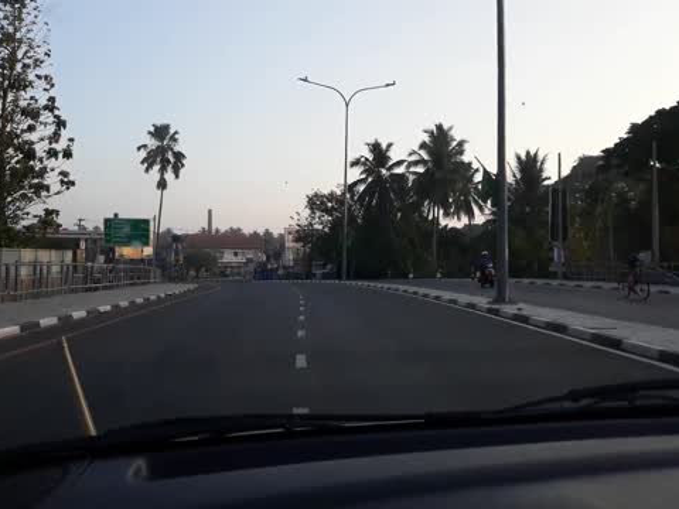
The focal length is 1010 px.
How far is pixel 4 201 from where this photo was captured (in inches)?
1312

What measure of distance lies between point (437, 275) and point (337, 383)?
228ft

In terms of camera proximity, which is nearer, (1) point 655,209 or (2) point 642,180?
(1) point 655,209

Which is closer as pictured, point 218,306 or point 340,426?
point 340,426

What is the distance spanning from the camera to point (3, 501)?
2640 millimetres

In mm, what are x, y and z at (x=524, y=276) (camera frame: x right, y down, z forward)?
(12845, 1527, 70825)

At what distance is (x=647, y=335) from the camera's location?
16.2 meters

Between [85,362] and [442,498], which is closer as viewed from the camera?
[442,498]

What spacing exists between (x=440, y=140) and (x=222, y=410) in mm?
69085

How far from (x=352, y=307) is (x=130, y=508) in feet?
80.6

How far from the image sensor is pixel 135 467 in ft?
9.33

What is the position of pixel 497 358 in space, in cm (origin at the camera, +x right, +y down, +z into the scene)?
(204, 134, 1315)

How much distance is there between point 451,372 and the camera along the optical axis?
1148 centimetres

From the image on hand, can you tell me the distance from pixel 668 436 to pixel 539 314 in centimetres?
1903

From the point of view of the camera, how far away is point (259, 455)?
2989 mm

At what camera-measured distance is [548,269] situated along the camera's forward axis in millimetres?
69426

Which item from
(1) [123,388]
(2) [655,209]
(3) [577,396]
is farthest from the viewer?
(2) [655,209]

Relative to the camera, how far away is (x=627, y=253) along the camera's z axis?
6069 centimetres

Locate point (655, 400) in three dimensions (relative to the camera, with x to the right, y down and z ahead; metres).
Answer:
(1.32, 0.61, 4.27)

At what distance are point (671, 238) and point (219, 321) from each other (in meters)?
40.6

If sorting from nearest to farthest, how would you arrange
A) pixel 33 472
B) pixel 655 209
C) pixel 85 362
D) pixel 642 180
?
1. pixel 33 472
2. pixel 85 362
3. pixel 655 209
4. pixel 642 180

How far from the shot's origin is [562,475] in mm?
2650

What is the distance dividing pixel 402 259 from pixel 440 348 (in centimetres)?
6551
